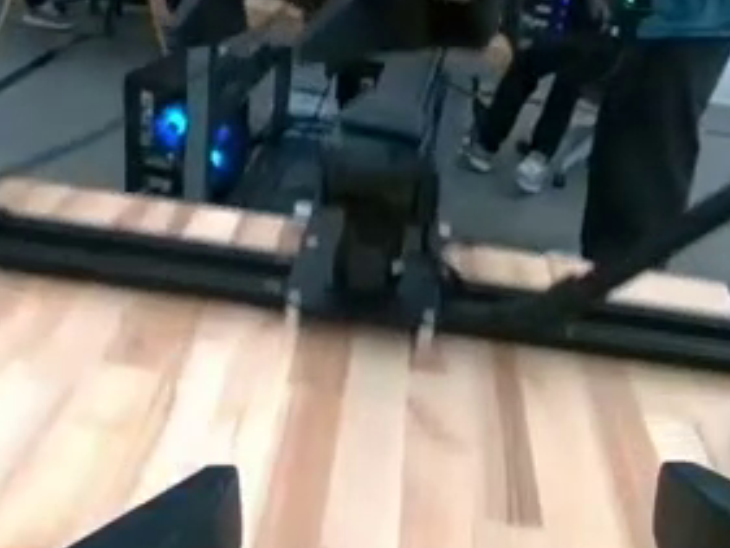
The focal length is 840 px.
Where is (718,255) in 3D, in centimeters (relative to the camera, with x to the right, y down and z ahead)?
(109.5, -5.4, 259.8)

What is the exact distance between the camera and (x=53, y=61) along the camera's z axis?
12.269 ft

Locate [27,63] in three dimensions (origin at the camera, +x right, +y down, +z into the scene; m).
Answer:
(-1.420, -0.876, 3.653)

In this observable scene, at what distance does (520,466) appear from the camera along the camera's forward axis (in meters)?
0.544

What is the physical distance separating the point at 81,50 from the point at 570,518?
387.5cm

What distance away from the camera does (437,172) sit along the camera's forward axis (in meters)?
0.625

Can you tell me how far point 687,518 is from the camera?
3.70 inches

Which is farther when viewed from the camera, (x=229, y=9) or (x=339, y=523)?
(x=339, y=523)

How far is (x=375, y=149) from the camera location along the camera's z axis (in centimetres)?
62.5

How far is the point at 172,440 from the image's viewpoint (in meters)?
0.526

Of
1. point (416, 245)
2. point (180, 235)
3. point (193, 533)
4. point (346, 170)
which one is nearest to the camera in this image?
point (193, 533)

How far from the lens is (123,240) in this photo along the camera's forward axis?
28.62 inches

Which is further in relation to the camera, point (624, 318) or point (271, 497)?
point (624, 318)

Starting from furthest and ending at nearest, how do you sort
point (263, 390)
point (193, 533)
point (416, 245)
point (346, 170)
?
point (416, 245) → point (346, 170) → point (263, 390) → point (193, 533)

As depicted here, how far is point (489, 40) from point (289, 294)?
0.311m

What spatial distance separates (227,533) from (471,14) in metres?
0.352

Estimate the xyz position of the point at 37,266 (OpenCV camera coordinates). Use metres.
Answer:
(-0.265, -0.005, 0.689)

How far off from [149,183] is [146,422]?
171.3 centimetres

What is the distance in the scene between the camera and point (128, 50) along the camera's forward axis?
3969 mm

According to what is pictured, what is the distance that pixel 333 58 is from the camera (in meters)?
0.394

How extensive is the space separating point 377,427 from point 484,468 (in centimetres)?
7.7

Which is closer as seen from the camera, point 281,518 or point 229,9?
point 229,9

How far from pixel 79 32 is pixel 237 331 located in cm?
376.7
